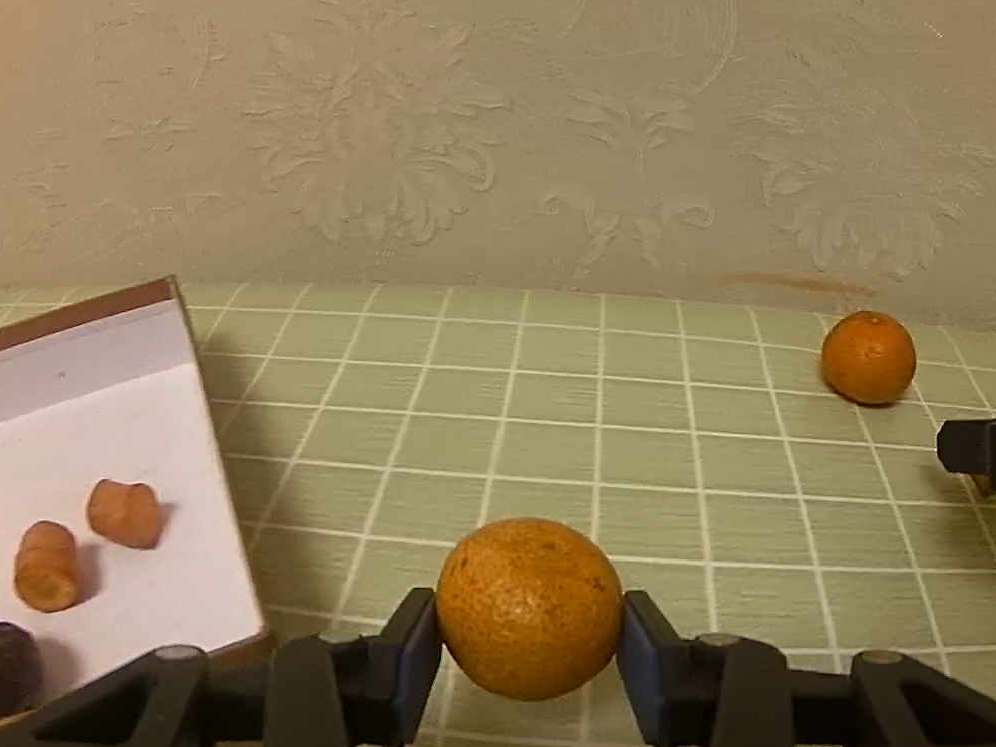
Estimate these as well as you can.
Answer right or left: where is the shallow white-lined box located at column 50, row 390 relative to the tangerine in the photo? Return JSON.

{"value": "left"}

With respect to the camera, is the shallow white-lined box located at column 50, row 390 moved farther or closer when it's brought to the mandarin? Return JSON.

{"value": "closer"}

Someone wants to drag the mandarin to the shallow white-lined box located at column 50, row 390. Do they drag it right or left in the picture? Return JSON.

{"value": "left"}

Is the width of the mandarin larger than 1 in? Return JSON.

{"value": true}

